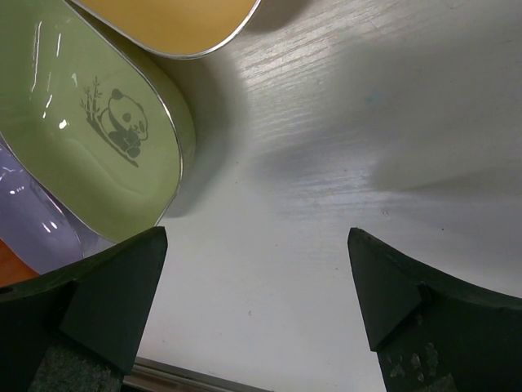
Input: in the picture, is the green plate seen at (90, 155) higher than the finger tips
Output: yes
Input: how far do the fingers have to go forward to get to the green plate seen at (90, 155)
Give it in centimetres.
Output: 9.9
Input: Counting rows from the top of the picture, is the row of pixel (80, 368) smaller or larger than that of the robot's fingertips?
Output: larger
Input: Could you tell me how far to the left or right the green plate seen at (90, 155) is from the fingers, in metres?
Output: left 0.133
